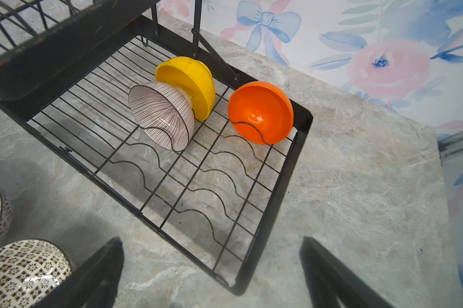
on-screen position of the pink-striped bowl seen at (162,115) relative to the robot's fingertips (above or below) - above
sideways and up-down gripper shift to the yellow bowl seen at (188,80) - left 3 cm; up 4 cm
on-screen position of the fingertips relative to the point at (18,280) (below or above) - above
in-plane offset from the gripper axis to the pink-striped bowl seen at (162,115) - left 8 cm; down 2 cm
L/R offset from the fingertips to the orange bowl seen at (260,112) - right 9 cm
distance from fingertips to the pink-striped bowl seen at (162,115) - 27 cm
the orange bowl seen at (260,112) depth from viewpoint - 33 cm
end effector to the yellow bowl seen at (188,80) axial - 22 cm
